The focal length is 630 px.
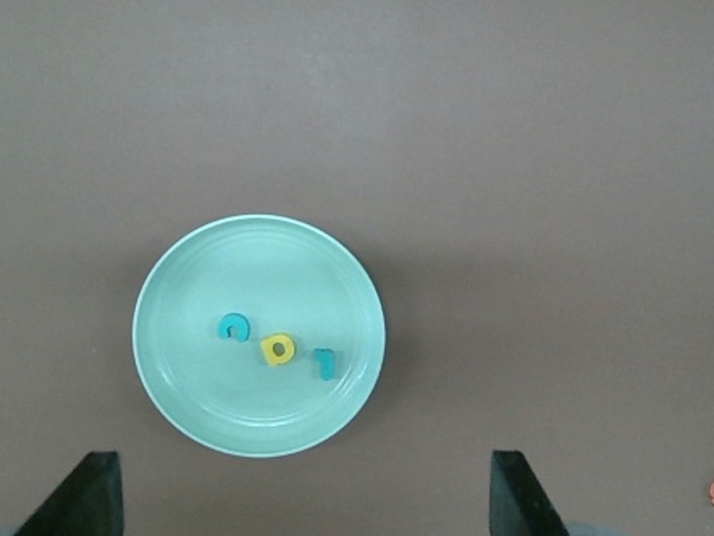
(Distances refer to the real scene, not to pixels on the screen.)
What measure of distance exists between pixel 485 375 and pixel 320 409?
14.2cm

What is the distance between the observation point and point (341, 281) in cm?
50.7

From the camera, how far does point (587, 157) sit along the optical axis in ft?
1.67

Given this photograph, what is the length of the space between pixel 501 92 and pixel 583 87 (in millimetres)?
68

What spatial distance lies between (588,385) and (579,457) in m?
0.07

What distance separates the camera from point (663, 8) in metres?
0.49

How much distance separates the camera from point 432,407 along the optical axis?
54.1 cm

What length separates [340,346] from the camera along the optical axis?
0.52 meters

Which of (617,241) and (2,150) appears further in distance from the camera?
(617,241)

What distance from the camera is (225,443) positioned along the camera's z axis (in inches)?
20.28

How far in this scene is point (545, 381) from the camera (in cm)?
54.3

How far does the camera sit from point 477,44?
487mm

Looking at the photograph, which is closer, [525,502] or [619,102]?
[525,502]

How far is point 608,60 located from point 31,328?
51.7cm

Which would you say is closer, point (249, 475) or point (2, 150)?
point (2, 150)

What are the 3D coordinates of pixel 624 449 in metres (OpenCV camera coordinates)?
(0.233, 0.158, 0.558)

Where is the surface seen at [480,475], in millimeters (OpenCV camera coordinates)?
(107, 179, 555)

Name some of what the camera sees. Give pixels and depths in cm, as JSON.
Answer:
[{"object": "green plate", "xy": [259, 270], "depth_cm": 50.6}]
